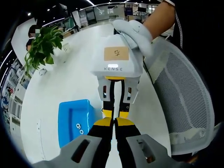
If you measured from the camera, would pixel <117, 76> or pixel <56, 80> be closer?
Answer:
Of pixel <56, 80> and pixel <117, 76>, the one nearer the lens is pixel <117, 76>.
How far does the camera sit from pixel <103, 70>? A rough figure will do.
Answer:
Relative to the camera, pixel <103, 70> sits at a depth of 7cm.
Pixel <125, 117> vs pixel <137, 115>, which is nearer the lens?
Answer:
Looking at pixel <125, 117> and pixel <137, 115>, what sits nearer the lens is pixel <125, 117>.
